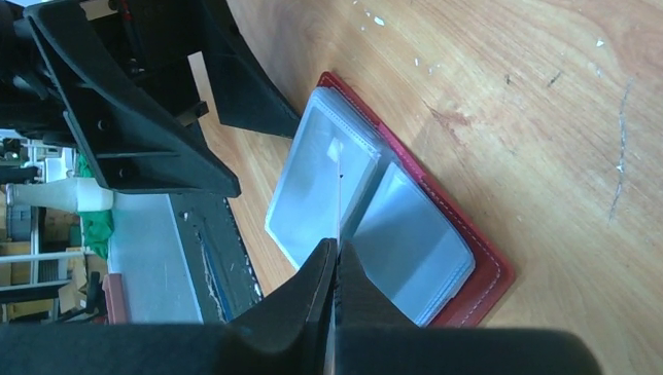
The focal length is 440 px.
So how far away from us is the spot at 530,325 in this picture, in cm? About 15.3 cm
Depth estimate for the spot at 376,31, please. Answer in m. About 0.228 m
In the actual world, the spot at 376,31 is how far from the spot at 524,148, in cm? About 10.8 cm
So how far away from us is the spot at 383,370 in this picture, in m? About 0.031 m
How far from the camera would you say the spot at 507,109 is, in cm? About 16.2 cm
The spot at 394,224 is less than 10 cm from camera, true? Nope
